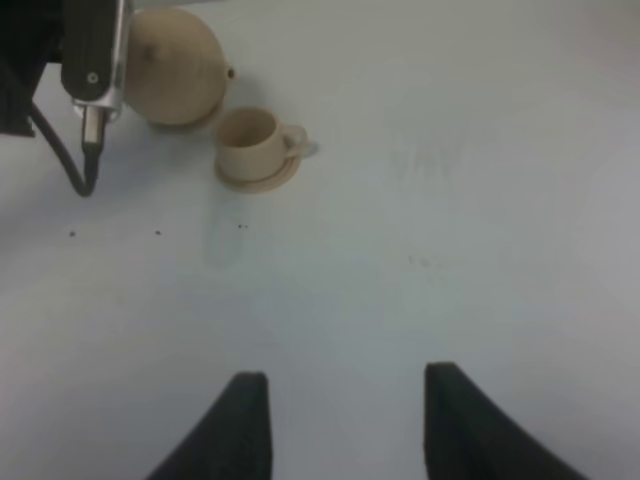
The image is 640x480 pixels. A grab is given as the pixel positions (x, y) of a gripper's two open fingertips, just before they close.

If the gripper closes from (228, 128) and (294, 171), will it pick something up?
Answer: Yes

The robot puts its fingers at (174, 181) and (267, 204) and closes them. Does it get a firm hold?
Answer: No

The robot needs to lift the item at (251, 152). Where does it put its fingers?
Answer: [[235, 186], [283, 123]]

